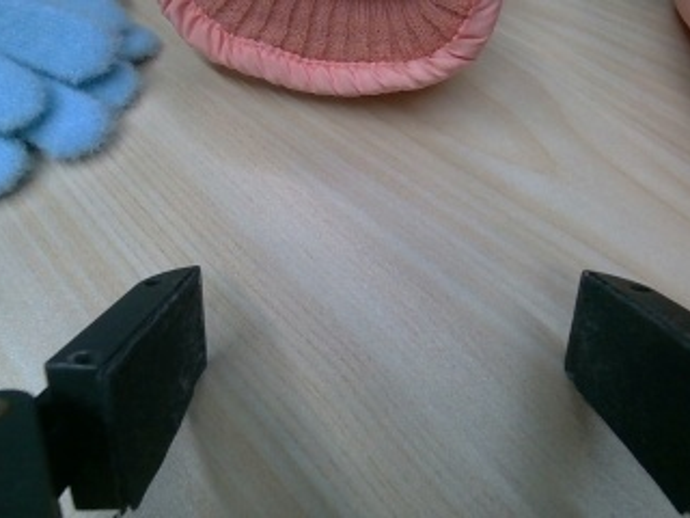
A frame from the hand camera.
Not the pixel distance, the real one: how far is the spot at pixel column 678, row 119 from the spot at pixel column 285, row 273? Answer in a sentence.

In the real scene, the spot at pixel column 678, row 119 and the spot at pixel column 285, row 273 are separated by 0.125 m, point to point.

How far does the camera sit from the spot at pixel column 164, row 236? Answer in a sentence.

The distance from the camera to the spot at pixel column 164, row 236 comes out to 0.117 m.

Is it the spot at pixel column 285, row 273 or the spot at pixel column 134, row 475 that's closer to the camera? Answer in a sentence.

Of the spot at pixel column 285, row 273 and the spot at pixel column 134, row 475, the lower depth value goes to the spot at pixel column 134, row 475.

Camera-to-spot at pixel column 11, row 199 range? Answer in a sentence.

The camera sees the spot at pixel column 11, row 199 at a depth of 0.122 m.

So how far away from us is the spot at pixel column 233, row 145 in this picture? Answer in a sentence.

The spot at pixel column 233, row 145 sits 0.132 m from the camera.

